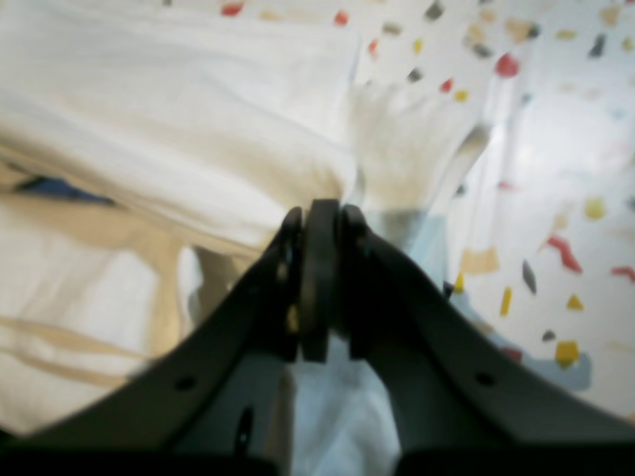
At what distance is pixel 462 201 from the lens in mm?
180

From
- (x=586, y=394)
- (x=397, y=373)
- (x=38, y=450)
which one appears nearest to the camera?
(x=38, y=450)

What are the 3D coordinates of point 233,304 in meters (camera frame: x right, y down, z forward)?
(-0.018, 0.014, 0.078)

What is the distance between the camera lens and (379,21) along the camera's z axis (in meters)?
0.198

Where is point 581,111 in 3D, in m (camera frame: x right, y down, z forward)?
(0.140, -0.067, 0.185)

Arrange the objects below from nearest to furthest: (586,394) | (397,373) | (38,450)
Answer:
(38,450) → (397,373) → (586,394)

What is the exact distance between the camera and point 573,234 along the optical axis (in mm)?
173

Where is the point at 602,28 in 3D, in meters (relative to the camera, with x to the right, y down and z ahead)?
(0.159, -0.117, 0.193)

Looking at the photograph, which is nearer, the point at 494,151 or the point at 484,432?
the point at 484,432

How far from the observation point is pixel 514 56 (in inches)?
7.56

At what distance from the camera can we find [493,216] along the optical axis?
177 mm

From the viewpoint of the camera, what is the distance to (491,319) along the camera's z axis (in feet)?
0.552

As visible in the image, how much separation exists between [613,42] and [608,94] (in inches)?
1.28

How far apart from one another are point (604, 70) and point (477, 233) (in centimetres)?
11.8

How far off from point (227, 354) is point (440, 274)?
0.132 meters

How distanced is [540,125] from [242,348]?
0.194 metres

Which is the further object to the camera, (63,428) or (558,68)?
(558,68)

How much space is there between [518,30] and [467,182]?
0.094m

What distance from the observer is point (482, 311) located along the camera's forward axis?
169mm

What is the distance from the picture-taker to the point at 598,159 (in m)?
0.180

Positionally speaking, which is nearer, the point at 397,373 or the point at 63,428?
the point at 63,428

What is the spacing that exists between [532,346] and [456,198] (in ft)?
0.258

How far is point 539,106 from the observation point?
0.186 metres
